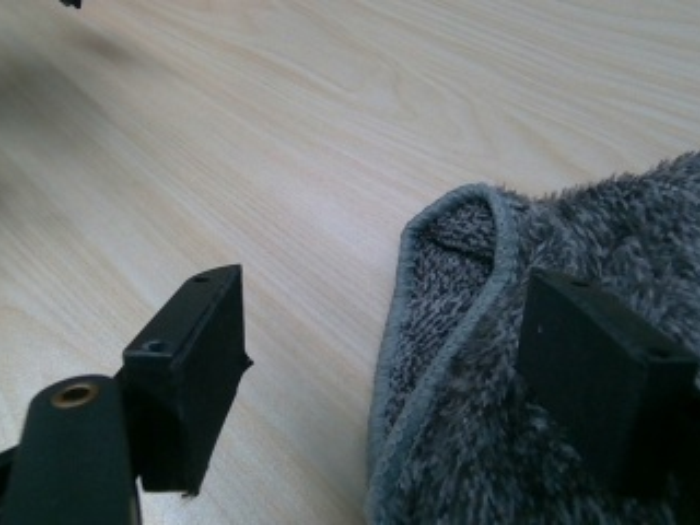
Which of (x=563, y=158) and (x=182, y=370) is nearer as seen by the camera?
(x=182, y=370)

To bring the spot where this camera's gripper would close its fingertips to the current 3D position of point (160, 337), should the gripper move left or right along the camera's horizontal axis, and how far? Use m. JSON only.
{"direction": "left", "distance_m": 0.033}

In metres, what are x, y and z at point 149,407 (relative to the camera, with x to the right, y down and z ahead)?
(-0.028, 0.020, 0.065)

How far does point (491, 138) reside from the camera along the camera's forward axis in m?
0.19

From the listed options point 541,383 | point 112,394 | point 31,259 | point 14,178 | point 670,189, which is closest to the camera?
point 112,394

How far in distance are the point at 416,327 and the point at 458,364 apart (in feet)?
0.08

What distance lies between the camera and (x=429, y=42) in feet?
0.75

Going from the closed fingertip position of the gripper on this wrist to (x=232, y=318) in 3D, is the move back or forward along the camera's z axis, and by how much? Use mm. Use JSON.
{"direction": "back", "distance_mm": 23}

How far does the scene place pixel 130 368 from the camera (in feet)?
0.21

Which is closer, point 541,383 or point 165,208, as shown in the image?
point 541,383

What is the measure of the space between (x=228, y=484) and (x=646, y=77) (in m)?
0.23

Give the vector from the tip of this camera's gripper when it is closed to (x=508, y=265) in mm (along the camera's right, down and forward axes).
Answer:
(37, -6, 17)

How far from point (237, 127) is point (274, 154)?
25 mm

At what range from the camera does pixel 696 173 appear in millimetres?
126

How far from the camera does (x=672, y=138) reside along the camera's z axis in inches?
7.27

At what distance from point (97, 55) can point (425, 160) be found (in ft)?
0.59

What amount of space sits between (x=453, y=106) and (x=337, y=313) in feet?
0.36

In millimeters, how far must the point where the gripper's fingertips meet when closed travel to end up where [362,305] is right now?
37

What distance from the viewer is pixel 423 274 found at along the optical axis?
0.14 m

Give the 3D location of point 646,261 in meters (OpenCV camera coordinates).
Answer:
(0.073, 0.000, 0.118)

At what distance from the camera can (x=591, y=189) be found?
13.8 cm

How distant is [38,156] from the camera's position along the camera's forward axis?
196mm

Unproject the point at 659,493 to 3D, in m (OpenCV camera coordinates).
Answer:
(0.045, 0.033, 0.070)

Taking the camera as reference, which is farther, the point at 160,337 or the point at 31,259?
the point at 31,259

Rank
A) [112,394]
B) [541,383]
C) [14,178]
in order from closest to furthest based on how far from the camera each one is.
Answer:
[112,394] → [541,383] → [14,178]

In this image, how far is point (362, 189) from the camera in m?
0.18

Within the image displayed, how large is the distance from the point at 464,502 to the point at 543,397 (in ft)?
0.09
